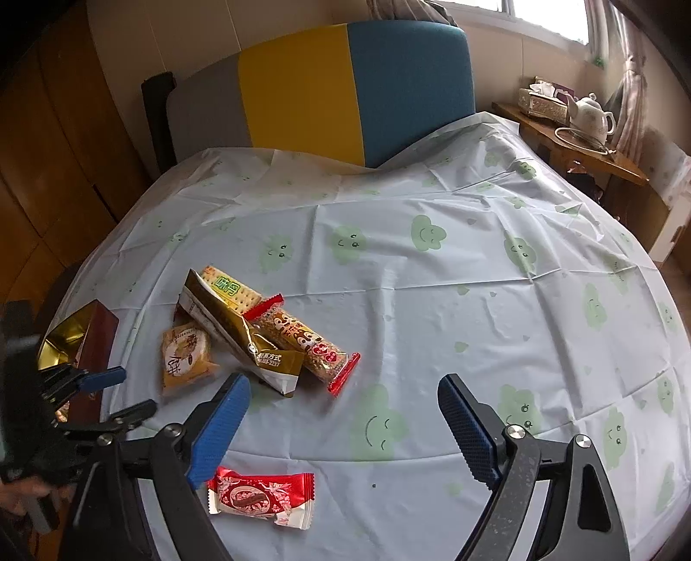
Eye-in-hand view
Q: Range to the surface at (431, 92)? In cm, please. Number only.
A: 58.4
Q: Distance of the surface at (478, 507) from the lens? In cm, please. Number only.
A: 13.9
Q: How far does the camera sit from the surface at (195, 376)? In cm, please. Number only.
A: 22.7
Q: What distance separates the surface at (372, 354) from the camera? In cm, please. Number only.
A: 23.8
